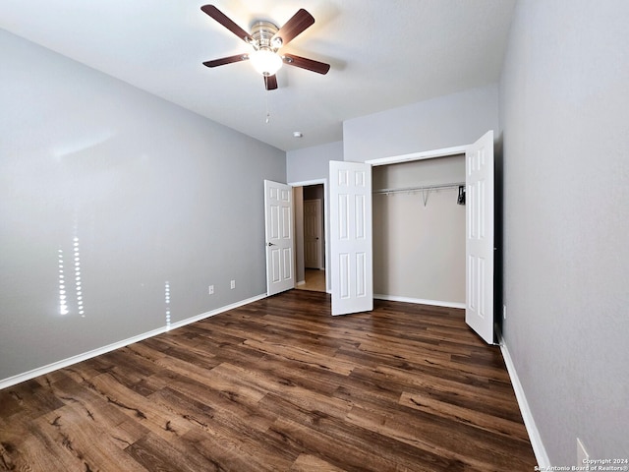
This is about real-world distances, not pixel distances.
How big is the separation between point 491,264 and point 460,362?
94 cm

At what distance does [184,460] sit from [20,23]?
3177 mm

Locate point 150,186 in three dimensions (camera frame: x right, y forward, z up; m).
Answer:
(-1.87, 2.78, 0.57)

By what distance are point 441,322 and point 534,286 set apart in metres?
1.77

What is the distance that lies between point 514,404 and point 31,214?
3825mm

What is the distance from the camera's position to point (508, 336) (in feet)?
6.63

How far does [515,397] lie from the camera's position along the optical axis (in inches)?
63.4

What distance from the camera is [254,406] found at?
5.24 feet

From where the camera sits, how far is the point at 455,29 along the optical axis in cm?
190

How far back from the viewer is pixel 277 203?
4.52m

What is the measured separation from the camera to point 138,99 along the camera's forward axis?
8.76 feet

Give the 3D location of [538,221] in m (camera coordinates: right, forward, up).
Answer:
(1.15, 1.25, 0.07)

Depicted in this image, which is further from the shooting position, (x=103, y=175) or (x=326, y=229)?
(x=326, y=229)

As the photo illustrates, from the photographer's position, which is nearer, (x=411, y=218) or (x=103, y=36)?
(x=103, y=36)

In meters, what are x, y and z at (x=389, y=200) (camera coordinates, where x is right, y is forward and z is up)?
(1.18, 3.82, 0.56)

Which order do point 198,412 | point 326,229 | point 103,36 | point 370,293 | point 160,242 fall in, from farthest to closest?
1. point 326,229
2. point 370,293
3. point 160,242
4. point 103,36
5. point 198,412

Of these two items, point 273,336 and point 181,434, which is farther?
point 273,336

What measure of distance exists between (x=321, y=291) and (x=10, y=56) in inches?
177

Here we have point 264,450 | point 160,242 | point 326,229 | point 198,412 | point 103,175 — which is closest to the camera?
point 264,450

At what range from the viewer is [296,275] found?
17.5 ft

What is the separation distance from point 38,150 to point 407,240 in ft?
13.6

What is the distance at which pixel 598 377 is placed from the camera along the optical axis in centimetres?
71

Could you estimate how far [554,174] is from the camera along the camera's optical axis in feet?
3.40
